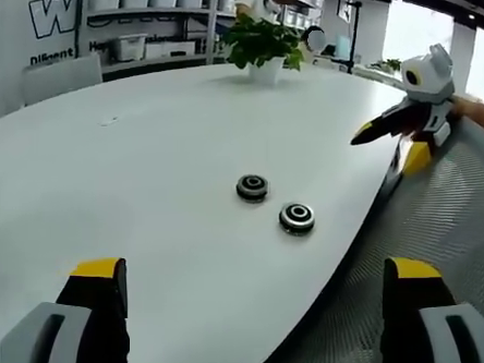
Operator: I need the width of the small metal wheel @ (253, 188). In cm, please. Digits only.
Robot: 4.1
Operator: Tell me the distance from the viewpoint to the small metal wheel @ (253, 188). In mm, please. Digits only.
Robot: 306
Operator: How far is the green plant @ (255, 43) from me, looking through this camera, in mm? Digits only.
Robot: 853
